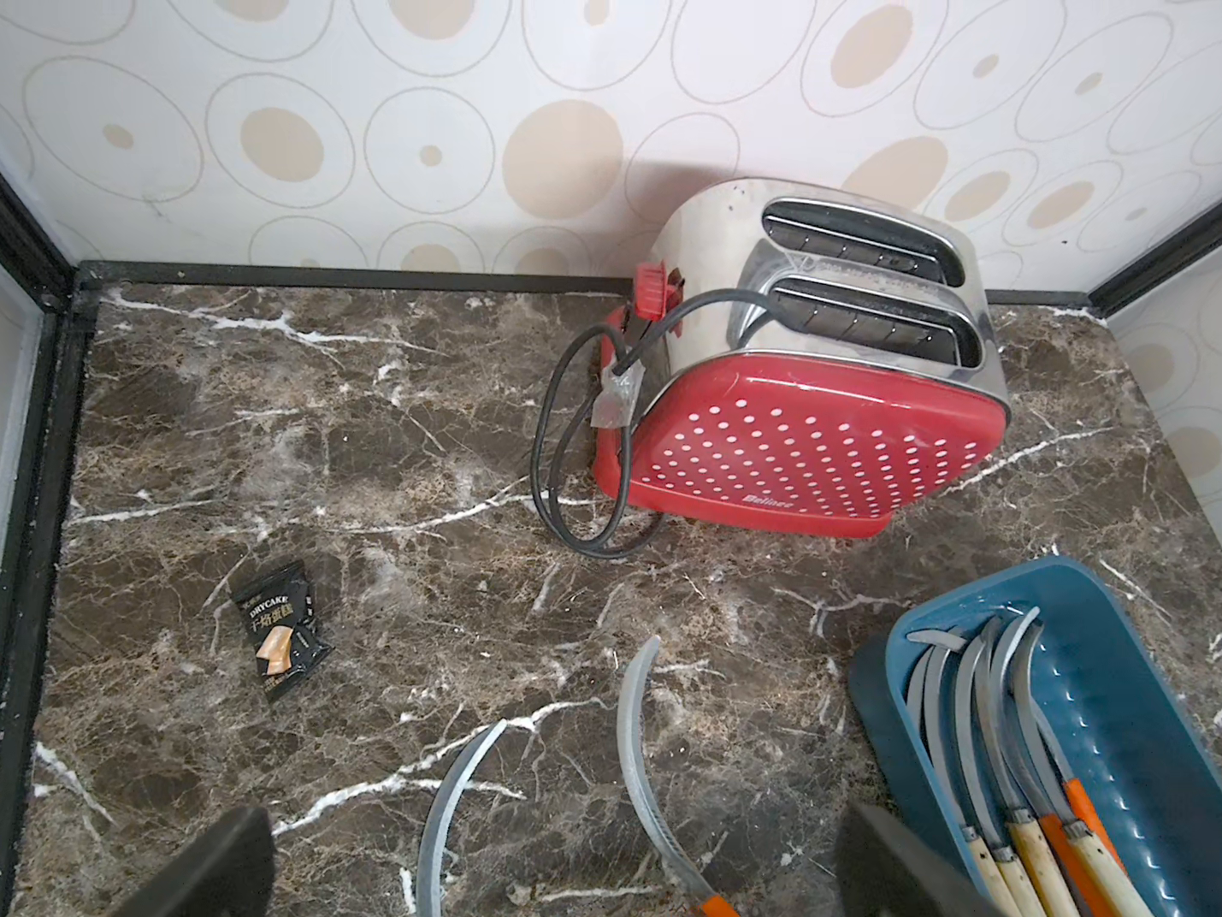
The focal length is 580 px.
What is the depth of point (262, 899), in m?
0.093
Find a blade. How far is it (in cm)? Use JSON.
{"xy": [428, 874], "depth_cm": 38.4}
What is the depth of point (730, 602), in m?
0.496
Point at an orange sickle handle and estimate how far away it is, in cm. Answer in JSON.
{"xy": [1067, 853], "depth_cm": 45.5}
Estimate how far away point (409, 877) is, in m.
0.382
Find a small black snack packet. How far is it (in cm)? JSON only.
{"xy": [274, 600], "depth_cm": 40.4}
